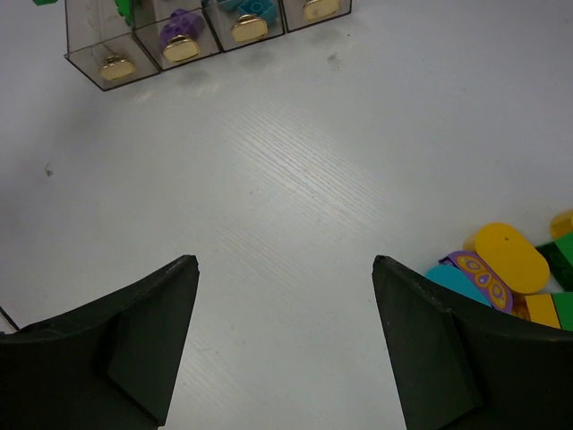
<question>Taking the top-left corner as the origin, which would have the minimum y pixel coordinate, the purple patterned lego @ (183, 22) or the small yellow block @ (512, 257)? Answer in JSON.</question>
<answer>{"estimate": "the purple patterned lego"}</answer>
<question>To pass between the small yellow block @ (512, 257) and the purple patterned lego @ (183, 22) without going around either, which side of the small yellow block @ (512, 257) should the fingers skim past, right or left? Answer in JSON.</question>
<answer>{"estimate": "left"}</answer>
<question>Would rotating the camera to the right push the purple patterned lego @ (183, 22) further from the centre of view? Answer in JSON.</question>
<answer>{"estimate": "yes"}</answer>
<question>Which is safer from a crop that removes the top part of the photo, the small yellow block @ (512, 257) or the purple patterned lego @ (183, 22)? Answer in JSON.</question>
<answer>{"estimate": "the small yellow block"}</answer>
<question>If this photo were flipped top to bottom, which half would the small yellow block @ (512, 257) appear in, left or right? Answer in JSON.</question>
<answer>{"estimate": "right"}</answer>
